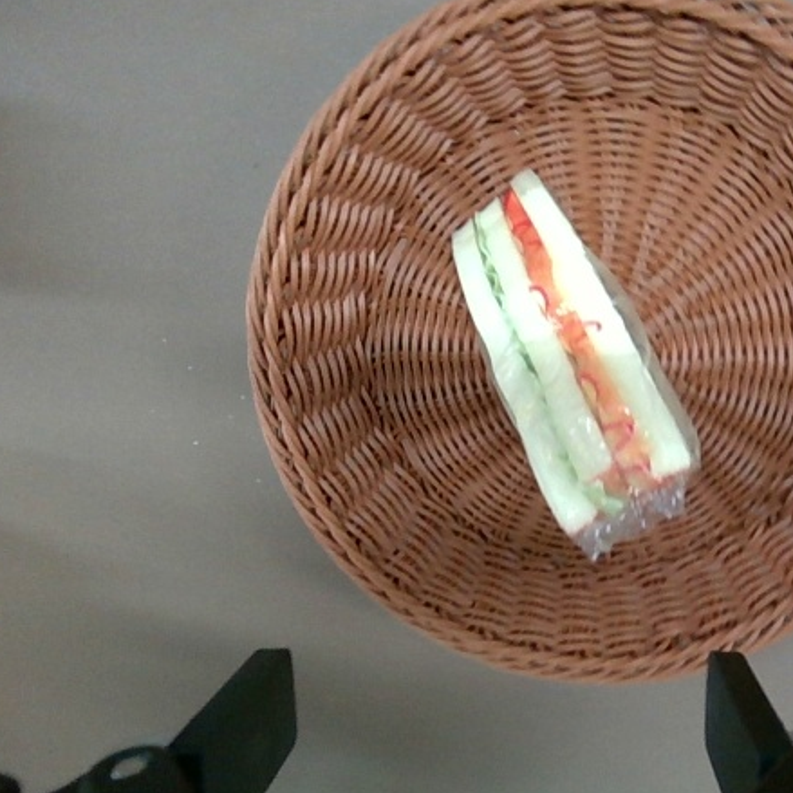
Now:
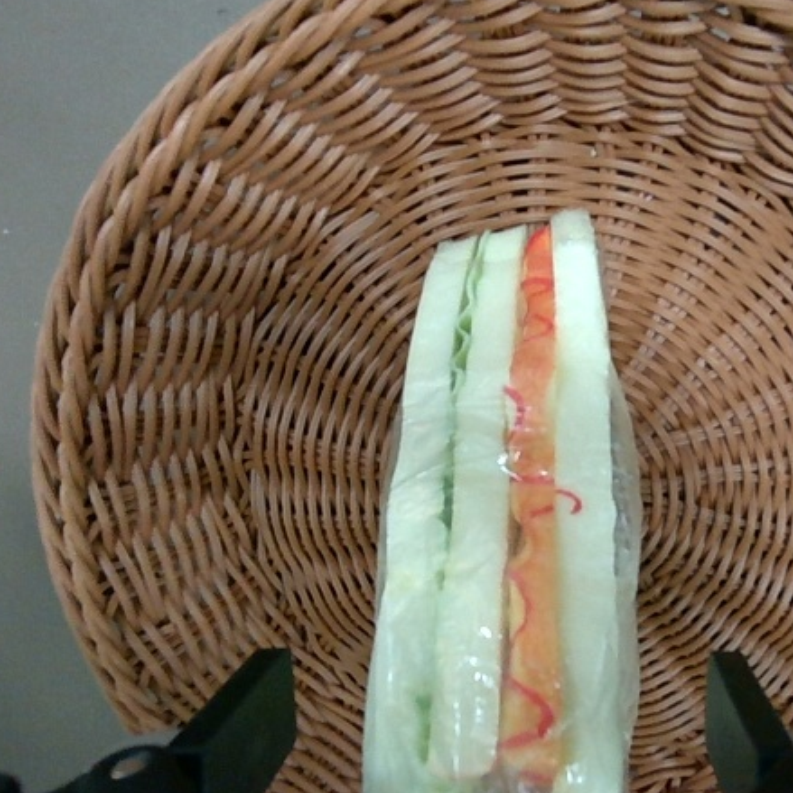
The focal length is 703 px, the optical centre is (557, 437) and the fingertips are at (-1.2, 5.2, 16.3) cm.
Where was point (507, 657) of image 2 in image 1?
[597, 415]
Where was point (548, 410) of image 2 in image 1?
[558, 284]
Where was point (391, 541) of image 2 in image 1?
[506, 393]
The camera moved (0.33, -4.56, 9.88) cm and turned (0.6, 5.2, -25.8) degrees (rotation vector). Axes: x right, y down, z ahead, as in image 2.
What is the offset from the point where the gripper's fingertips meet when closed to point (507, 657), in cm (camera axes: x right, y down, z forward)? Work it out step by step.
Match in image 1: (597, 415)
Lens distortion: small
Corrected for the turn = (597, 415) rotated by (-0.6, -5.2, 25.8) degrees = (539, 428)
Parallax in y = 428 − 657 = -229 px
Pixels from centre = 428 − 437 = -9 px
Depth = (focal length × move down − pixels from centre × move ahead) ÷ parallax = (703 × (-4.56) − (-9) × 9.88) ÷ (-229) = (-3205.68 − (-88.92)) ÷ (-229) = -3116.76 ÷ (-229) = 13.6 cm
Right of the camera = (x − centre x) × depth ÷ focal length = (507 − 557) × 13.6 ÷ 703 = -1.0 cm
Down from the camera = (y − centre y) × depth ÷ focal length = (657 − 437) × 13.6 ÷ 703 = 4.3 cm
From the fingertips = (right, down, depth) − fingertips = (-1.0, 4.3, 13.6) − (-1.2, 5.2, 16.3) = (0.2, -0.9, -2.7) cm
Between the fingers? maybe
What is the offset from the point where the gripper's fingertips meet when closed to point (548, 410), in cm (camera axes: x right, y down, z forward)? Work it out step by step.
Match in image 1: (558, 284)
Lens distortion: small
Corrected for the turn = (558, 284) rotated by (-0.6, -5.2, 25.8) degrees = (561, 293)
Parallax in y = 293 − 410 = -117 px
Pixels from centre = 293 − 437 = -144 px
Depth = (focal length × move down − pixels from centre × move ahead) ÷ parallax = (703 × (-4.56) − (-144) × 9.88) ÷ (-117) = (-3205.68 − (-1422.72)) ÷ (-117) = -1782.96 ÷ (-117) = 15.2 cm
Right of the camera = (x − centre x) × depth ÷ focal length = (548 − 557) × 15.2 ÷ 703 = -0.2 cm
Down from the camera = (y − centre y) × depth ÷ focal length = (410 − 437) × 15.2 ÷ 703 = -0.6 cm
From the fingertips = (right, down, depth) − fingertips = (-0.2, -0.6, 15.2) − (-1.2, 5.2, 16.3) = (1.0, -5.8, -1.1) cm
Between the fingers? no
